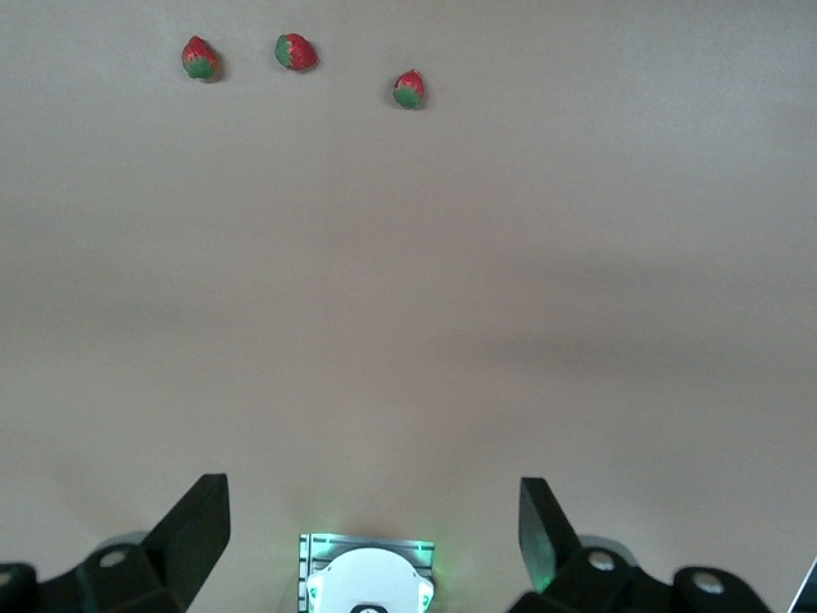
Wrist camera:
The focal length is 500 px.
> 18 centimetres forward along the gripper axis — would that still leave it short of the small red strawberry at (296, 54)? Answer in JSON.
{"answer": true}
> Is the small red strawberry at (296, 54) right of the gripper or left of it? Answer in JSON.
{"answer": "left"}
